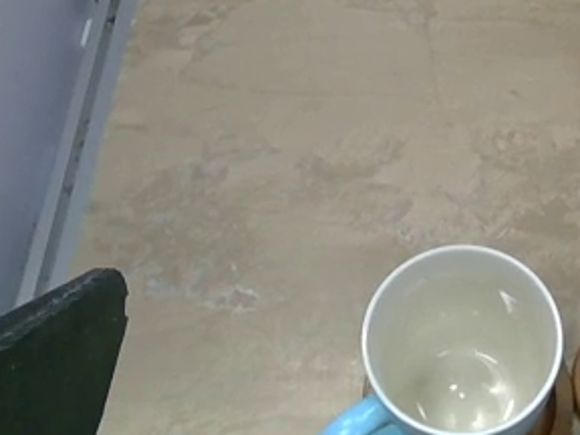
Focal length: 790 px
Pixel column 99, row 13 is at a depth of 64.0 centimeters.
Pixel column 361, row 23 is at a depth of 55.7 centimeters.
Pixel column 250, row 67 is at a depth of 55.8 centimeters.
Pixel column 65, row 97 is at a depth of 62.1 centimeters.
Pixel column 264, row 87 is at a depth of 54.6 centimeters.
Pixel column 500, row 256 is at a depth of 33.2 centimeters.
